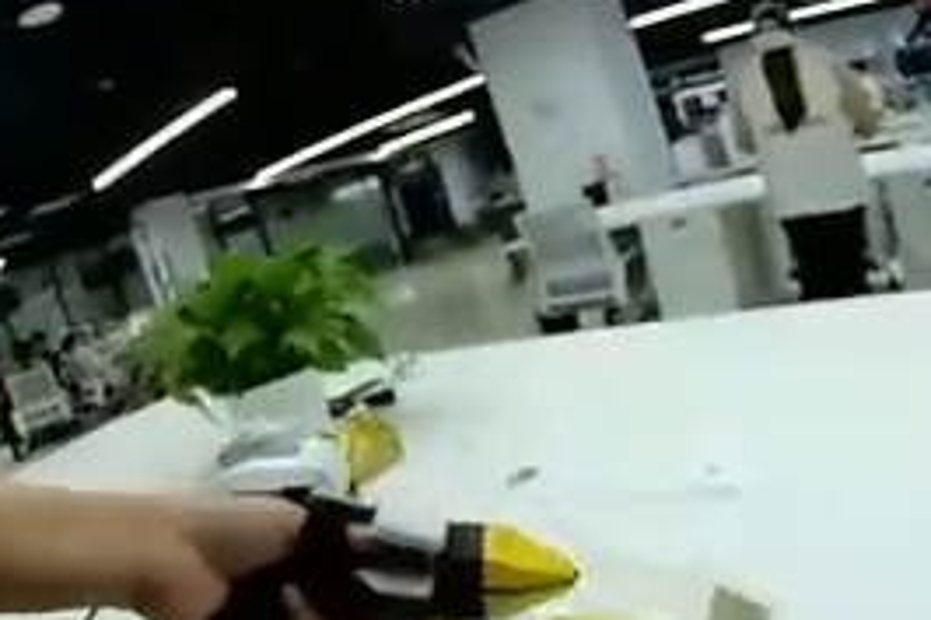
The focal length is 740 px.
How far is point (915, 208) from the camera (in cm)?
216.5
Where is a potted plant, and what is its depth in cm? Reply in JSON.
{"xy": [253, 338], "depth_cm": 100.0}
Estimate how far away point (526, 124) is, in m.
5.130
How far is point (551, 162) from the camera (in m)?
5.134
